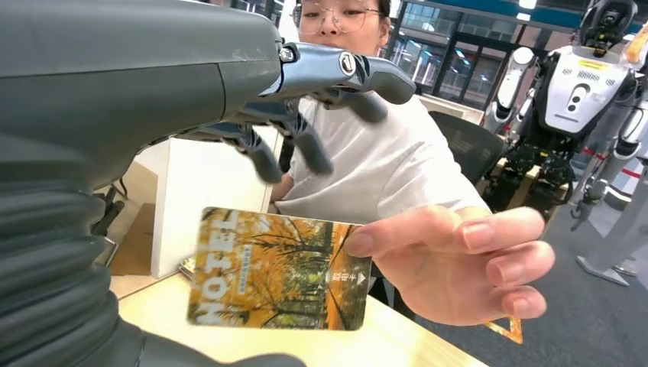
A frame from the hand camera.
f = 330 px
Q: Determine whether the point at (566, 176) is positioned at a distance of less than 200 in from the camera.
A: Yes.
